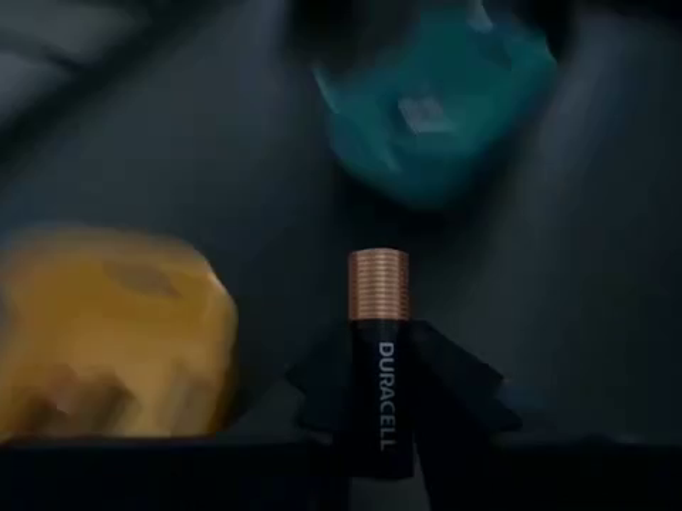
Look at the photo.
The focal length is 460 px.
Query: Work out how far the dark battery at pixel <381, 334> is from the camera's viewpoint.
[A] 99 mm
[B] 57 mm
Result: [A] 99 mm
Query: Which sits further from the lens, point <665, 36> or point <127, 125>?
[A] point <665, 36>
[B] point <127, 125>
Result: [A] point <665, 36>
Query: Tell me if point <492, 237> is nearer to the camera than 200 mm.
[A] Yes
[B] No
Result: [B] No
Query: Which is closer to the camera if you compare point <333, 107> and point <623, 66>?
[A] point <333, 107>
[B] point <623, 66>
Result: [A] point <333, 107>
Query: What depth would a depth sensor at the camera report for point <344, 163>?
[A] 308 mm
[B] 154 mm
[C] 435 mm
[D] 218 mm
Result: [A] 308 mm
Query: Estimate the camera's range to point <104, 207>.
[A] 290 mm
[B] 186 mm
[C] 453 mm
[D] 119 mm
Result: [A] 290 mm
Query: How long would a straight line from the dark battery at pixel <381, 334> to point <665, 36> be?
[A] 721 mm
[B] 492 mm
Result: [B] 492 mm
